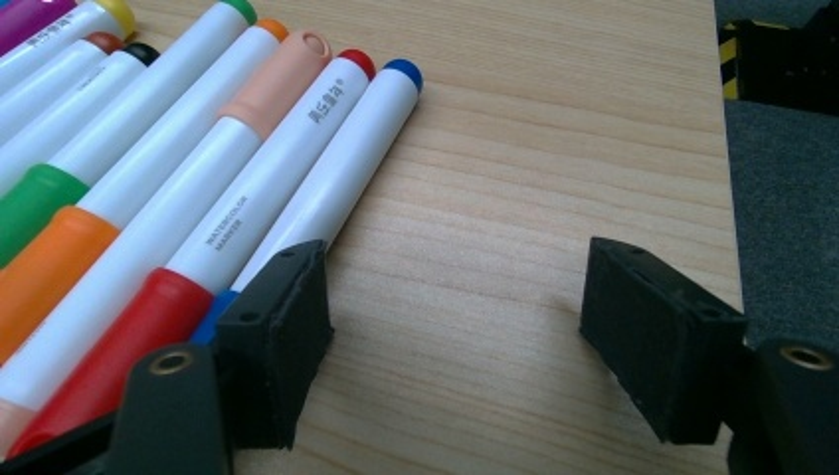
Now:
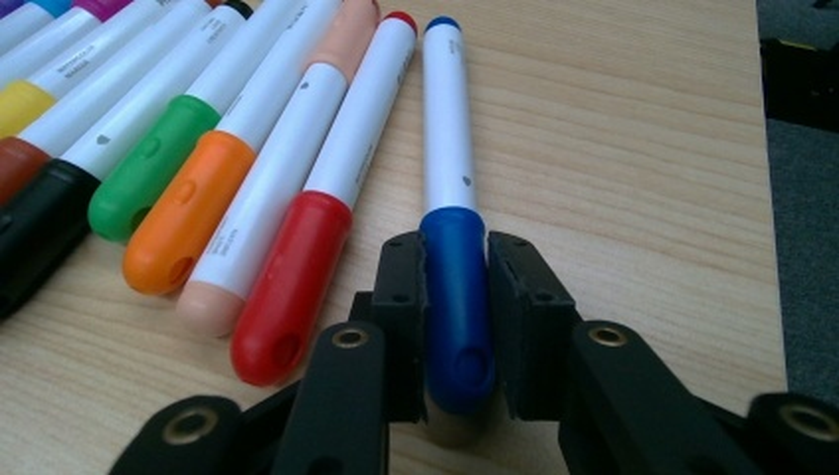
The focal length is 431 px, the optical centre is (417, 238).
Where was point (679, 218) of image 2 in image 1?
hidden
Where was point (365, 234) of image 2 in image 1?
hidden
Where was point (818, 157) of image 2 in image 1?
[796, 138]
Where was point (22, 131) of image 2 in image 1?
out of view
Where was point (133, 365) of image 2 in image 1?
out of view
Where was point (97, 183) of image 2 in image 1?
out of view
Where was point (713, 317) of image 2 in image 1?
hidden
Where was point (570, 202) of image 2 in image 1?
[509, 267]
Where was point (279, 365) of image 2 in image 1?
out of view
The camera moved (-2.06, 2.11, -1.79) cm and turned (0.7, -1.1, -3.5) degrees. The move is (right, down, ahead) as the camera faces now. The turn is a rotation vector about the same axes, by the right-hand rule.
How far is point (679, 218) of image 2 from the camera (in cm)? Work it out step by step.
In image 1: hidden, so can't triangulate
Depth by eye ≈ 12.7 cm
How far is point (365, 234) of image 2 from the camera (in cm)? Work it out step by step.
In image 1: hidden, so can't triangulate
Depth by eye ≈ 12.3 cm
